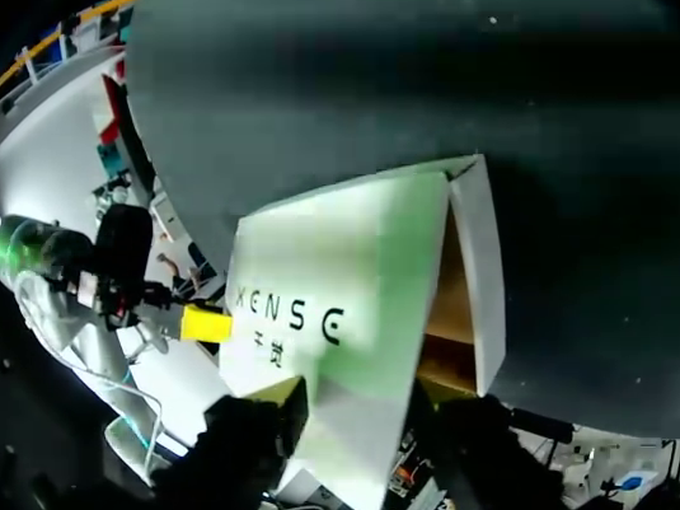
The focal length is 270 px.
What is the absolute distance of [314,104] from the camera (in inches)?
5.81

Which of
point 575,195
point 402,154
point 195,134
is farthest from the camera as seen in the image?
point 195,134

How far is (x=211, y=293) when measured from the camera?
68.15 inches

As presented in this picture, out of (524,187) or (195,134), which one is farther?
(195,134)

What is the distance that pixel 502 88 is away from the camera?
0.08 m

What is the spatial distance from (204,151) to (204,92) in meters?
0.09

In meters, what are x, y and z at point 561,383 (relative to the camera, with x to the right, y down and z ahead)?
(0.165, 0.092, 0.129)

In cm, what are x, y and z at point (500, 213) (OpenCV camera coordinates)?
(7.7, -2.2, 11.2)

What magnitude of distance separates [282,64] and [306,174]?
3.39 inches

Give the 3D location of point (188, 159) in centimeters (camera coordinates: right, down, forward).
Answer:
(-23.7, -15.2, 35.0)

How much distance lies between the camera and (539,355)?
135mm

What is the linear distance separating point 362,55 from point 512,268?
0.14 metres

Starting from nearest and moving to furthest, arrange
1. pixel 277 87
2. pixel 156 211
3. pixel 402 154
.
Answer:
pixel 402 154 < pixel 277 87 < pixel 156 211

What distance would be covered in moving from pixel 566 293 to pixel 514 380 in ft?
0.35

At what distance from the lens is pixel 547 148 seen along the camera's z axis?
0.08 meters

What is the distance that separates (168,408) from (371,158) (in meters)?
3.51

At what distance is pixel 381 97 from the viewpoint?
0.12 meters

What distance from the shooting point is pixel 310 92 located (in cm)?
14.3

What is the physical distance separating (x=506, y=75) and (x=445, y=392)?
125 millimetres

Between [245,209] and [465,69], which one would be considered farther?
[245,209]

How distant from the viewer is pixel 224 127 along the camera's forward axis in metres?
0.23

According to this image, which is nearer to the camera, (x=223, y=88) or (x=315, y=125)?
(x=315, y=125)

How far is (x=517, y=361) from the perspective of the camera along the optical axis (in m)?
0.15
